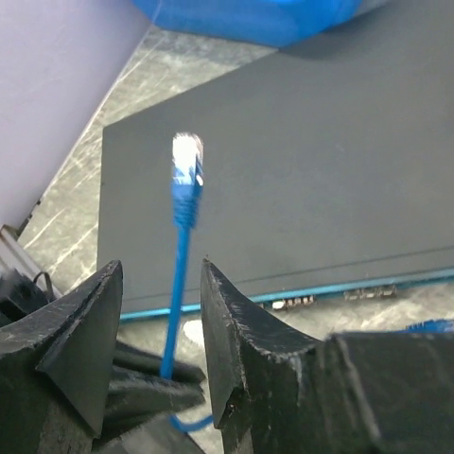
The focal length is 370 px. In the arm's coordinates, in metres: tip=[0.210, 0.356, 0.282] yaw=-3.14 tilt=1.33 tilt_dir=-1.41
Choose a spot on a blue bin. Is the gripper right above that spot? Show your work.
Blue bin: at (271, 23)
Going straight down, the gripper lands at: (308, 333)
Gap right in the image ≈ 0.013 m (measured parallel to the ground, though from here the point appears left of the landing spot)
Gap up in the image ≈ 0.350 m
Image right, in the arm's axes = (cos(yaw), sin(yaw)) = (cos(-3.14), sin(-3.14)) = (-1.000, -0.002)
Image up, in the arm's axes = (-sin(yaw), cos(yaw)) = (0.002, -1.000)
Move = gap right × image right + gap up × image up = 0.013 × (-1.000, -0.002) + 0.350 × (0.002, -1.000) = (-0.012, -0.350) m
Target = tip + move = (0.210, 0.356) + (-0.012, -0.350) = (0.198, 0.006) m
Distance to move = √((-0.012)² + (-0.350)²) = 0.350 m
Lined up (within 0.02 m)? 0.350 ≥ 0.02, so no
